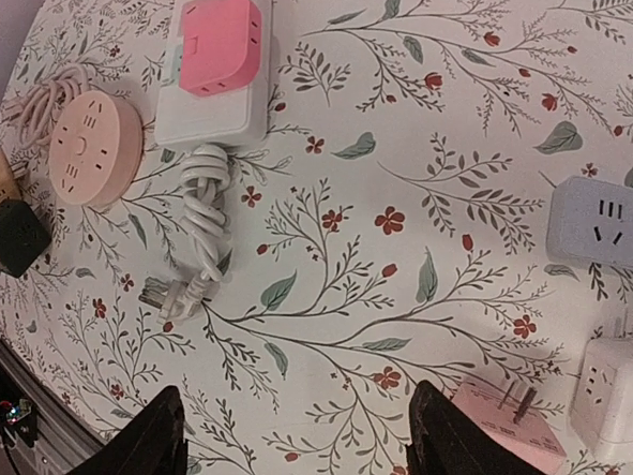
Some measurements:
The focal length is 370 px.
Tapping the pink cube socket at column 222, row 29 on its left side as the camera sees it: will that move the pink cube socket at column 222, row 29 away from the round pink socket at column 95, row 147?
Yes
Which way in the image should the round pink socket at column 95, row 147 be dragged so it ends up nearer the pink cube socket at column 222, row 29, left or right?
Right
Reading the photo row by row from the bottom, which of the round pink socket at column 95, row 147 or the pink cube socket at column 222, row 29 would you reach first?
The round pink socket
